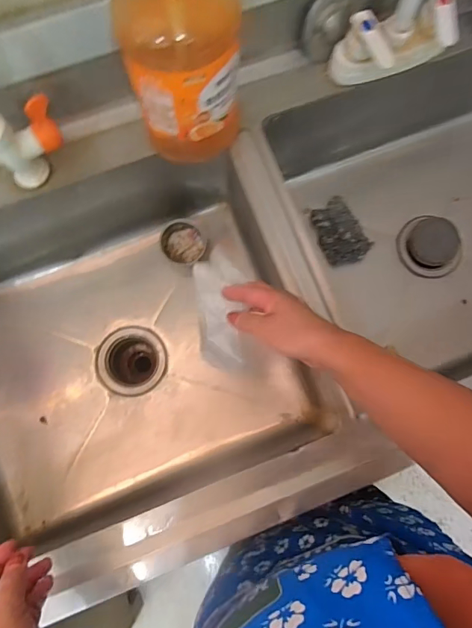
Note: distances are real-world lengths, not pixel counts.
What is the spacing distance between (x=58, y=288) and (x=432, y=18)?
65.6 centimetres

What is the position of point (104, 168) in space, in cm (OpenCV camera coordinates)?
(-17.5, -19.6, 60.3)

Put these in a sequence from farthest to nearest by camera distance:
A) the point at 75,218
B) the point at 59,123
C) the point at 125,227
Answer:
the point at 125,227 > the point at 75,218 > the point at 59,123

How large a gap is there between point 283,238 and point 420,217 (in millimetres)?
346

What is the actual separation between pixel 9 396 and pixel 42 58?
0.486m

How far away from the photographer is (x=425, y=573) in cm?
21.8

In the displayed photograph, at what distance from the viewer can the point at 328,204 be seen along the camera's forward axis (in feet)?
2.497

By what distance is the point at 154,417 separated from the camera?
0.694 meters

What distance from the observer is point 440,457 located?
0.324m

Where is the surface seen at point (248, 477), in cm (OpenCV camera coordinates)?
(1.5, 19.3, 49.3)

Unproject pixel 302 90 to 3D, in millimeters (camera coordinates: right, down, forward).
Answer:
(91, -298, 582)

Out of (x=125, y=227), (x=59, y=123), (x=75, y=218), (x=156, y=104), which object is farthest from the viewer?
(x=125, y=227)

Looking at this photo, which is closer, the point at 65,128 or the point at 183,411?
the point at 65,128

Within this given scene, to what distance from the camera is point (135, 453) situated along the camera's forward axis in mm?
682

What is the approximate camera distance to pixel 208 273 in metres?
0.492

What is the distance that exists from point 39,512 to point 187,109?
0.617 meters

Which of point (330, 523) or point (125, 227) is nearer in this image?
point (330, 523)

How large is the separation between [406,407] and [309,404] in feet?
1.105

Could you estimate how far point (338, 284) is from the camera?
2.477ft

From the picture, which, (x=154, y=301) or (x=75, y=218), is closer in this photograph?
(x=75, y=218)

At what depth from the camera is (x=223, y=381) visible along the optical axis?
71.0cm

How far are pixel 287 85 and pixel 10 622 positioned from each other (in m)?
0.659

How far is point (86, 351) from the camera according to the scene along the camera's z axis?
728 mm
